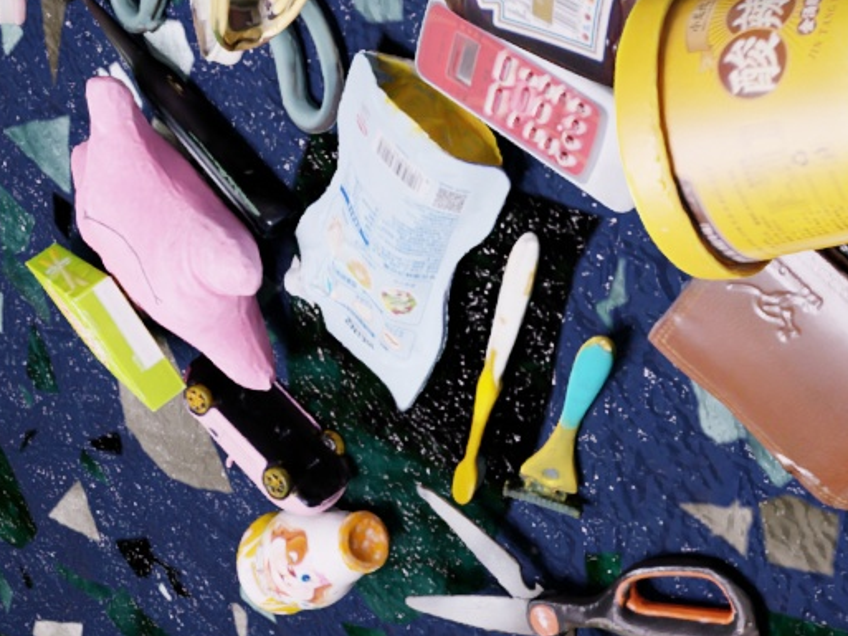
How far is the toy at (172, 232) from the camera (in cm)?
88.7
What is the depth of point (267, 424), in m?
0.897
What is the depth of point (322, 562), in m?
0.889
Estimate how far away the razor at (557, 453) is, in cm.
76.2
